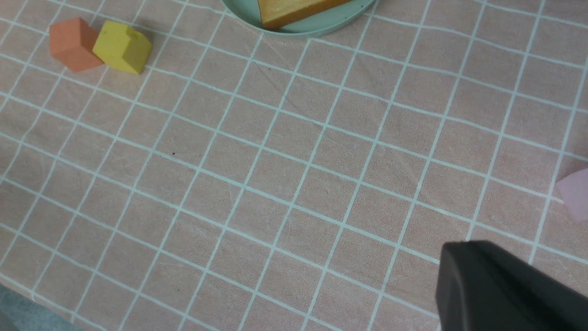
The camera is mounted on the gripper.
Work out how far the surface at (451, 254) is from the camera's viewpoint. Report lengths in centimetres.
Around 10.2cm.
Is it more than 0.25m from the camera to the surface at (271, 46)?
Yep.
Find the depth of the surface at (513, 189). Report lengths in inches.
Around 13.3in.
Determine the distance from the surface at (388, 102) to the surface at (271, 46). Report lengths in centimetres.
Around 13.0cm.
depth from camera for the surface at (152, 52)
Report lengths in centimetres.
Around 43.6cm.
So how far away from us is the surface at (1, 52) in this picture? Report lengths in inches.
Around 18.5in.
